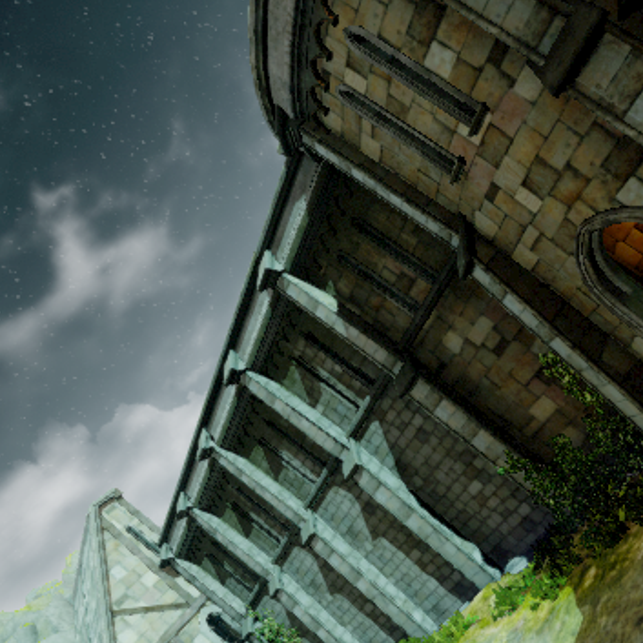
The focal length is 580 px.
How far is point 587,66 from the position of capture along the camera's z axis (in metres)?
7.36

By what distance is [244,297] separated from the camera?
16.5 m

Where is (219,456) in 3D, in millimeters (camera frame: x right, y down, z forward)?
(-3299, 4533, 19424)

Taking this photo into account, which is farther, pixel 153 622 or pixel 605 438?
pixel 153 622

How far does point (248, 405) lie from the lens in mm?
18301

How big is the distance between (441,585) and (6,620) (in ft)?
115

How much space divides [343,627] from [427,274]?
13.5 meters

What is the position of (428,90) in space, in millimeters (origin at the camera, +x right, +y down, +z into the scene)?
(1715, -3545, 9320)

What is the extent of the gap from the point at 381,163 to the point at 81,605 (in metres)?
26.0

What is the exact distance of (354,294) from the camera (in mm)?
14769

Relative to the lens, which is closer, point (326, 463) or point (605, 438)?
point (605, 438)

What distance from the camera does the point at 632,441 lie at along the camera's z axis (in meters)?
11.2

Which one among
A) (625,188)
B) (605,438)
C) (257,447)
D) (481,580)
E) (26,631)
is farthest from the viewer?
(26,631)

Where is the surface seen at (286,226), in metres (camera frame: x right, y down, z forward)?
(-0.78, -2.28, 15.00)

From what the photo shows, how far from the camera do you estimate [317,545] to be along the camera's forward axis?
18147 mm

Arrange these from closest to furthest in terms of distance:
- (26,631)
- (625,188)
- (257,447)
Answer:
(625,188) < (257,447) < (26,631)

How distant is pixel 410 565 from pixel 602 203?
490 inches

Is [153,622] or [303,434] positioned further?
[153,622]

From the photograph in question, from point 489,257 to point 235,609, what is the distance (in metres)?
18.8

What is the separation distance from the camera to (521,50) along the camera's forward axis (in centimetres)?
791

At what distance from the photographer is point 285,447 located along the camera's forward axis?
718 inches

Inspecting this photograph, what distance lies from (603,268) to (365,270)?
6.29m

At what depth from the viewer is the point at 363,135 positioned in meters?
11.0
